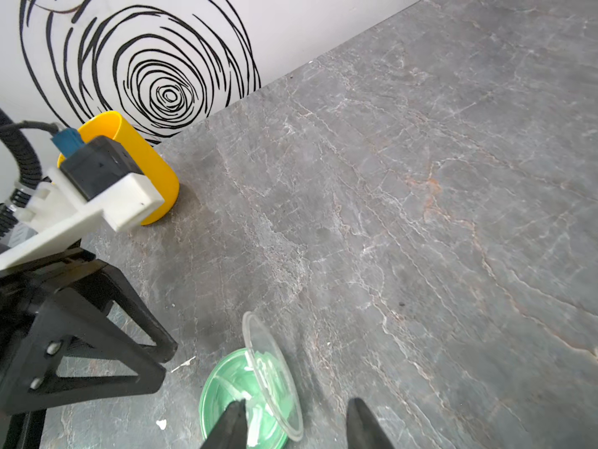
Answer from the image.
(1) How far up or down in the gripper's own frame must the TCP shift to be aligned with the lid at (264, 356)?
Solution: Down 2.8 inches
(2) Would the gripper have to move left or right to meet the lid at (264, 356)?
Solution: Left
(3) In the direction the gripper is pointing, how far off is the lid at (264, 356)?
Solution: Around 3.6 inches
